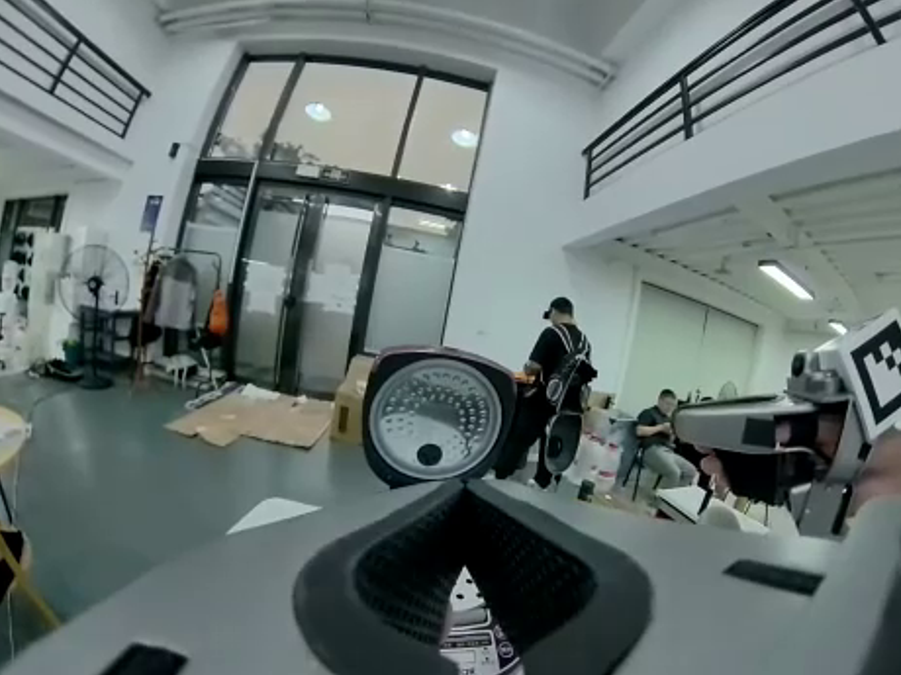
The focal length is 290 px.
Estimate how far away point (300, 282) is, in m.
3.056
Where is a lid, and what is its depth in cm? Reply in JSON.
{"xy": [435, 417], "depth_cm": 50.7}
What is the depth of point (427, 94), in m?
3.158
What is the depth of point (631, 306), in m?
3.508
